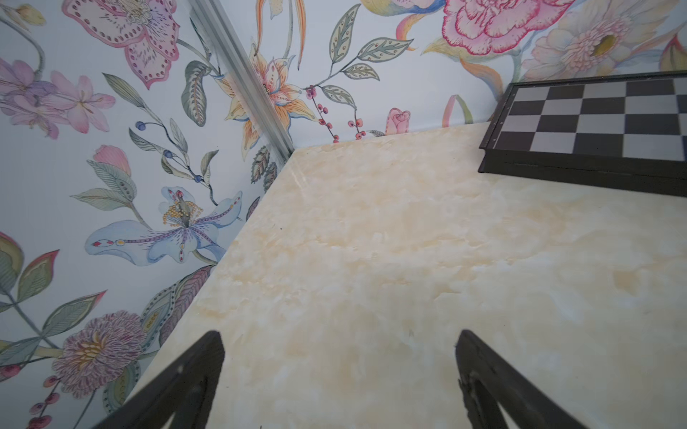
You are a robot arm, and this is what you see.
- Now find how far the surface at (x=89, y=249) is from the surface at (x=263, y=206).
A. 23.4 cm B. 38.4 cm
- A. 23.4 cm
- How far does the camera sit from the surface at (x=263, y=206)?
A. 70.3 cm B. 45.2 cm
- B. 45.2 cm
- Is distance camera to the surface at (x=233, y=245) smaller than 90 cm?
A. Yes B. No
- A. Yes
